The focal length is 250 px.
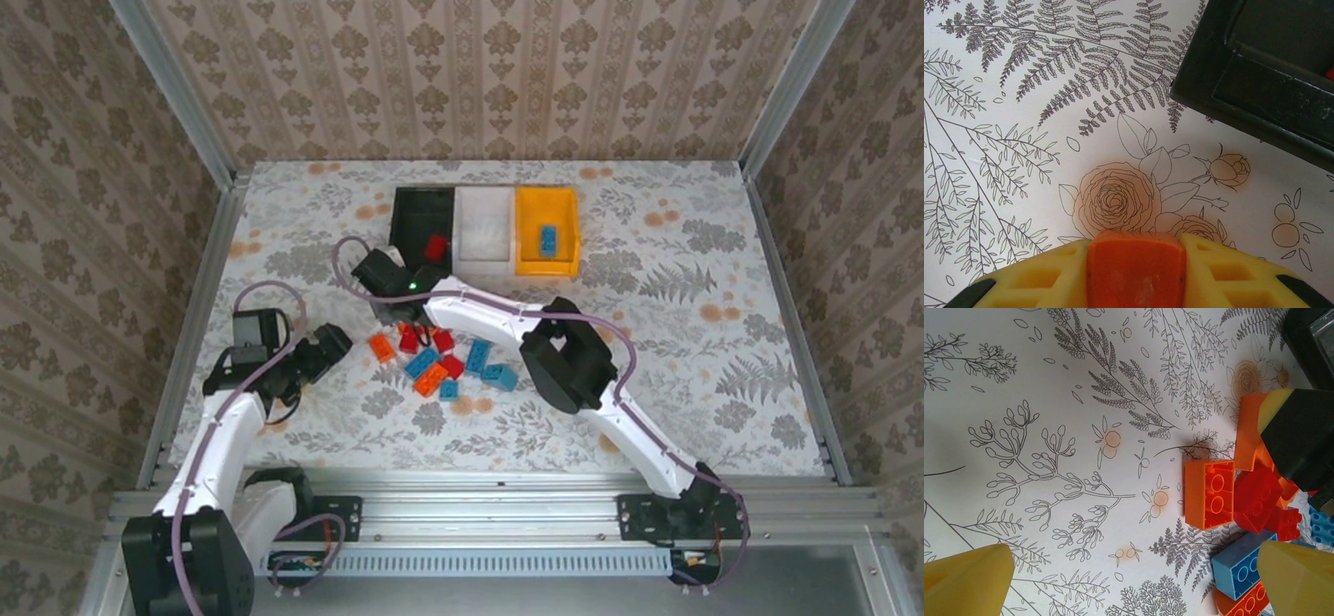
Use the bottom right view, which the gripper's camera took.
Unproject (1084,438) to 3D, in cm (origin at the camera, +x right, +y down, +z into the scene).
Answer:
(-2.8, -1.4, 14.9)

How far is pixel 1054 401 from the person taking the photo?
5.46 inches

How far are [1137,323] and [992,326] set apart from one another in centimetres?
8.4

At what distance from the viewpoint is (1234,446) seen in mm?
217

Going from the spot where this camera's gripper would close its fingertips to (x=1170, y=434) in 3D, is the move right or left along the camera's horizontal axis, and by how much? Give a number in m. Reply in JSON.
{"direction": "right", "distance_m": 0.027}

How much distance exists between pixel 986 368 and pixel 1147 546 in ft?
0.482

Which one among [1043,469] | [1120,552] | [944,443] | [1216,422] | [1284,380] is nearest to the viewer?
[944,443]

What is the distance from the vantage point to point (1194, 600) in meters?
0.210

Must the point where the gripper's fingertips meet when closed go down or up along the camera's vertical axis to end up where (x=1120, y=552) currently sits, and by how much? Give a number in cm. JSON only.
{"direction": "down", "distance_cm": 2.7}

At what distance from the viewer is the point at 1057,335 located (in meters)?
0.136

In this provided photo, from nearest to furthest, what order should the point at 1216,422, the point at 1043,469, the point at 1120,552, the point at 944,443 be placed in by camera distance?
the point at 944,443, the point at 1043,469, the point at 1120,552, the point at 1216,422

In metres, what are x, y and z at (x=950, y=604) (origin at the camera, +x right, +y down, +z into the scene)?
(-0.047, 0.037, 0.064)

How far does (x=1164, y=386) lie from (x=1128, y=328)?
4.4cm

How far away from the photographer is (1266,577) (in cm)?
8.9

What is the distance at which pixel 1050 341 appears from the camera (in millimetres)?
135

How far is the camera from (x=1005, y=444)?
128 mm

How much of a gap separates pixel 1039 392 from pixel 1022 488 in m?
0.053

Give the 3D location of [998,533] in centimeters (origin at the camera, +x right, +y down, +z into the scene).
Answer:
(-7.0, 3.7, 13.1)

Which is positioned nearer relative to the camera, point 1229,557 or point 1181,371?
point 1181,371

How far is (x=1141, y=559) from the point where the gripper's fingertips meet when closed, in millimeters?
92

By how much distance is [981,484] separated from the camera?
4.90 inches

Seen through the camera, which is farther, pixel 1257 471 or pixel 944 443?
pixel 1257 471

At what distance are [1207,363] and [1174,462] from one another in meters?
0.081

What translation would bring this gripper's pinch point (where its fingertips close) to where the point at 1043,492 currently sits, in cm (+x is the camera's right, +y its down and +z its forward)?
(-5.1, -1.7, 4.7)

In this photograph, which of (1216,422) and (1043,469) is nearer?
(1043,469)

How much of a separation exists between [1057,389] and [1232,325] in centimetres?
15.7

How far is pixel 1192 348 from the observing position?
184 millimetres
